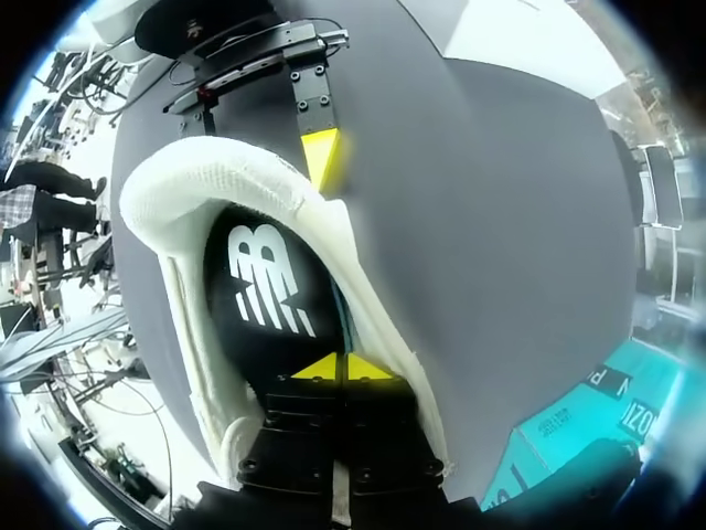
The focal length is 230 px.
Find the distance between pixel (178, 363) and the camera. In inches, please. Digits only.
6.8
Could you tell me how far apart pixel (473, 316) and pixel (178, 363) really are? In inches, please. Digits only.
10.7
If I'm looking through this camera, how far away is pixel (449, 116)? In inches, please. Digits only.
5.5
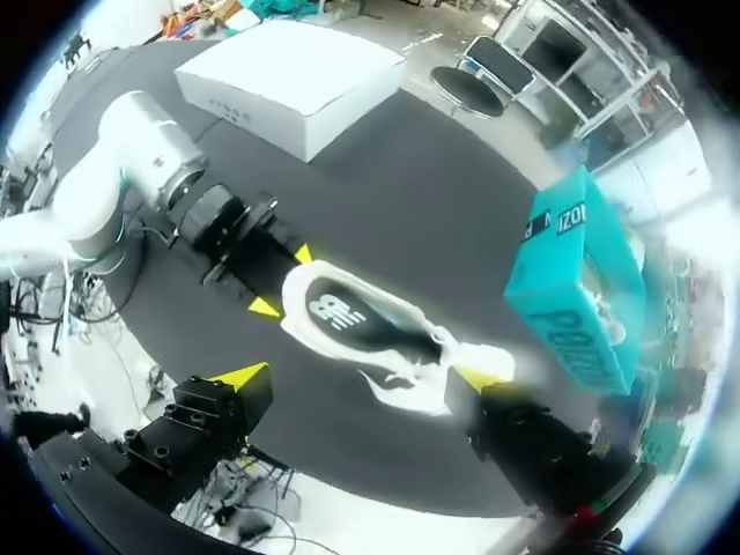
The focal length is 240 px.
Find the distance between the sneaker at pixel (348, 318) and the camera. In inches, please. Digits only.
11.0
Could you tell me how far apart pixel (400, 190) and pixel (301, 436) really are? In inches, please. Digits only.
15.5
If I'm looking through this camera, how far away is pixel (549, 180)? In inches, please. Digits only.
61.1
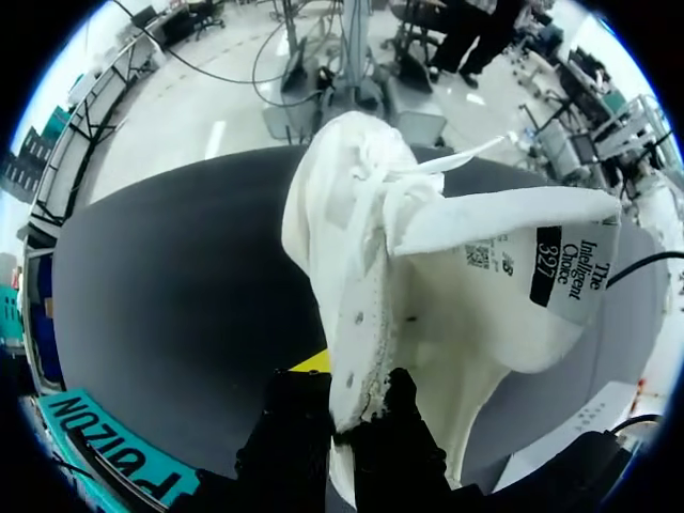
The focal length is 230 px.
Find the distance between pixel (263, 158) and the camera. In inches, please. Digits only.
8.2
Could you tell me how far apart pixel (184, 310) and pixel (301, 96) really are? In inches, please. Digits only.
34.5
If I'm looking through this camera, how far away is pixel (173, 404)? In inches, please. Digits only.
6.5
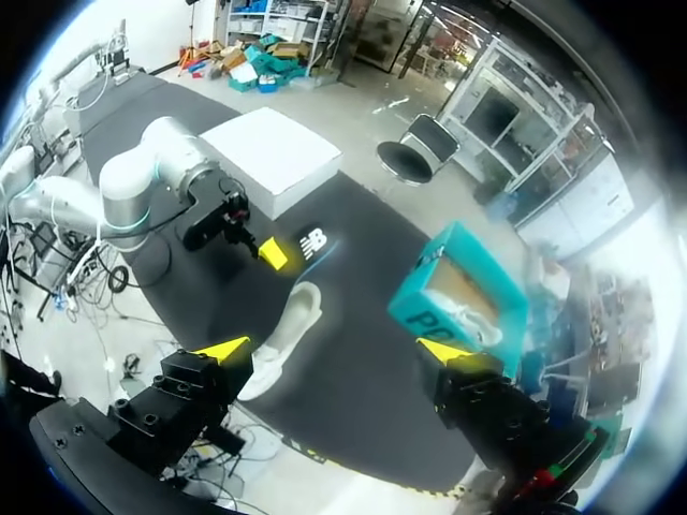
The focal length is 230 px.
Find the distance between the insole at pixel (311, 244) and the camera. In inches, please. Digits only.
13.1
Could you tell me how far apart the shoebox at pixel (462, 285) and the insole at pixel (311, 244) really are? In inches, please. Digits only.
22.2
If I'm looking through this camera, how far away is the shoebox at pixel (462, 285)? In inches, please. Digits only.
25.9
